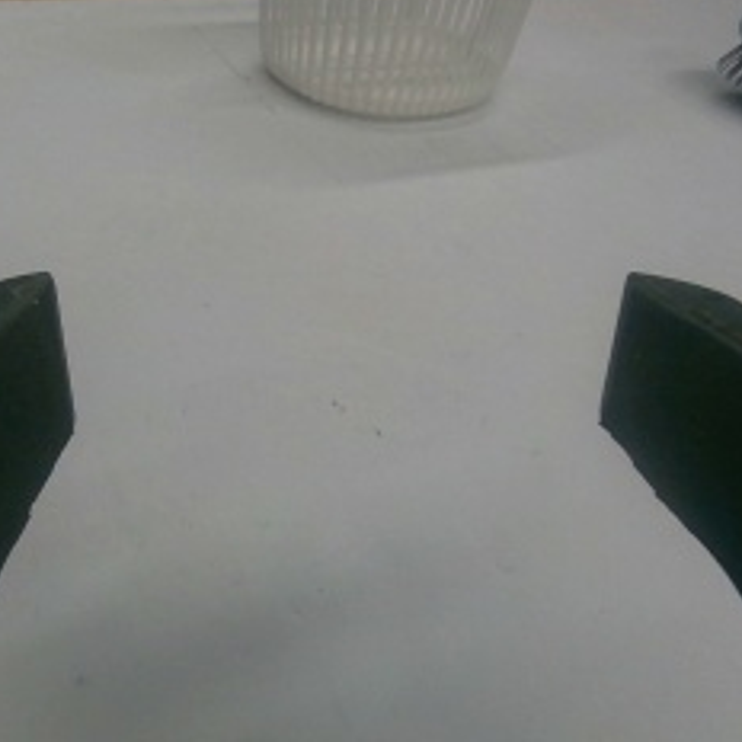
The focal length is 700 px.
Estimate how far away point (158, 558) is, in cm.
15.5
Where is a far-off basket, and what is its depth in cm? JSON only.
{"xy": [391, 46], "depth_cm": 30.0}
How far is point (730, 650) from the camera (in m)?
0.159
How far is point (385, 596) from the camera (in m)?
0.157
